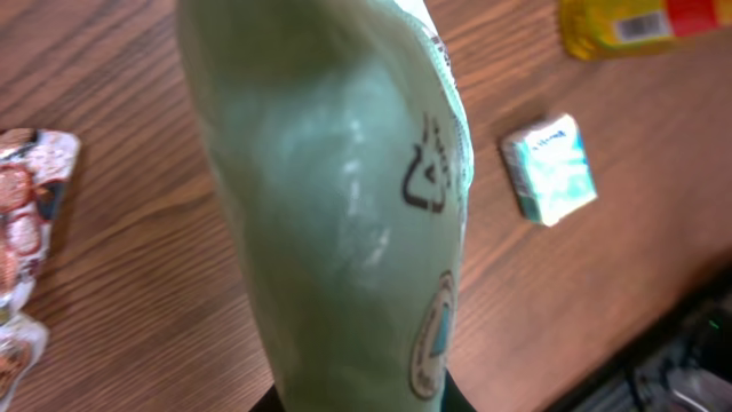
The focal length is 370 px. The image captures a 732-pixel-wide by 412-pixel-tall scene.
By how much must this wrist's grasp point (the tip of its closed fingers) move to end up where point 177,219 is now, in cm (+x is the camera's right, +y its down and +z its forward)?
(-11.6, -2.6, 13.3)

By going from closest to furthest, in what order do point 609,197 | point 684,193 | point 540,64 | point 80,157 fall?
point 80,157, point 540,64, point 609,197, point 684,193

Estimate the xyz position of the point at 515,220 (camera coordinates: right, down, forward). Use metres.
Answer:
(0.123, 0.011, 0.310)

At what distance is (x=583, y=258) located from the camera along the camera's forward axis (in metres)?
0.345

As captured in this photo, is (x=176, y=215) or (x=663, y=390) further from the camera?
(x=663, y=390)

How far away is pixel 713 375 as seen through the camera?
346 mm

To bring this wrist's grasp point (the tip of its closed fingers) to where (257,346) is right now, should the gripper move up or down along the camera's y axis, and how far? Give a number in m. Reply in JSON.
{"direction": "down", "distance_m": 0.065}

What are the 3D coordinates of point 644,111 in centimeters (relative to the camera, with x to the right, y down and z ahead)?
(24.7, -8.5, 32.8)

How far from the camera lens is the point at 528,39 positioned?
276 mm

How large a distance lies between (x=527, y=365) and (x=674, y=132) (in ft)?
0.853

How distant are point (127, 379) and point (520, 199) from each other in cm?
31.1

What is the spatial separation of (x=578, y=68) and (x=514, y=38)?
67mm

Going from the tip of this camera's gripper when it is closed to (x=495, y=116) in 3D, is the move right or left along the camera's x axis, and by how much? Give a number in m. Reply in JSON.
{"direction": "right", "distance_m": 0.098}

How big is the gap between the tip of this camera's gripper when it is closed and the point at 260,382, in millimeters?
214

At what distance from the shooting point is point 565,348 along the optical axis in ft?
1.198

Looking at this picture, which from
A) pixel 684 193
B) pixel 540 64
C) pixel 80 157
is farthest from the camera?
pixel 684 193

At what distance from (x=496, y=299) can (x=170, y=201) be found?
0.265 metres

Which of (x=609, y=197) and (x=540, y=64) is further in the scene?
(x=609, y=197)

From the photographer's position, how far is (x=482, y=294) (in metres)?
0.317

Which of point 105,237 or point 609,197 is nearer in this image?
point 105,237

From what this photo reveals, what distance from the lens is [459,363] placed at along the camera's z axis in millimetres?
327

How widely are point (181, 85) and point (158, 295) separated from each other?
0.429ft

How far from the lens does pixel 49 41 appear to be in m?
0.189

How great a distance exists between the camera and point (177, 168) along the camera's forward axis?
0.221m

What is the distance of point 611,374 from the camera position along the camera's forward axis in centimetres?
38.5

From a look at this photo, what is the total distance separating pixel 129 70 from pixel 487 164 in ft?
0.800

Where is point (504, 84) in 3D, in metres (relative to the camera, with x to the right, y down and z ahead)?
(0.103, -0.092, 0.278)
